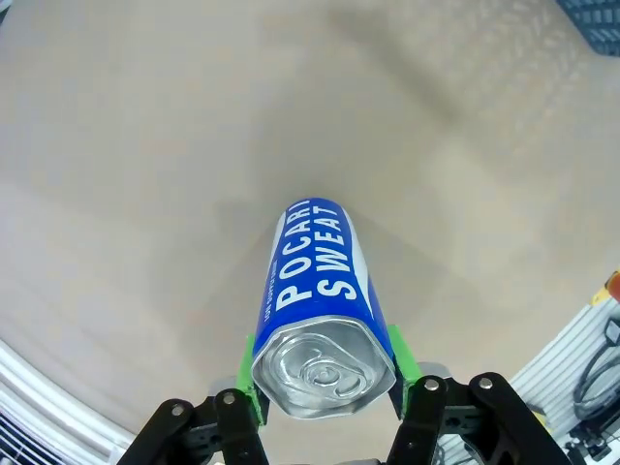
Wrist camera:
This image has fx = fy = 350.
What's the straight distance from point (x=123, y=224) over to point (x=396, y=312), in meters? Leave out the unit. 0.223
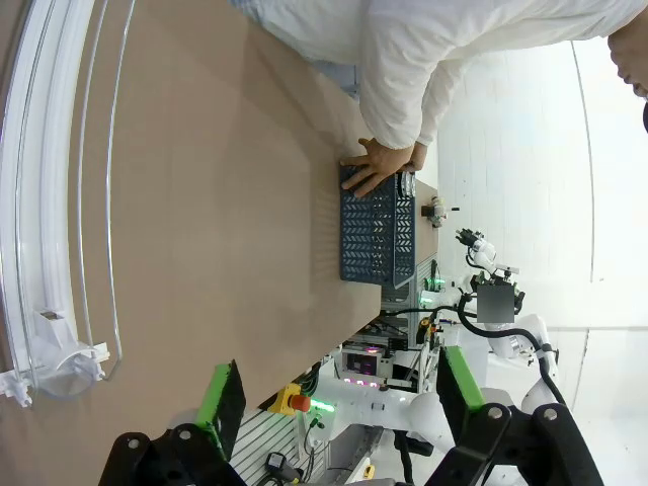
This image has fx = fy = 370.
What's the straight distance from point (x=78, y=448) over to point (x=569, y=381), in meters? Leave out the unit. 4.443
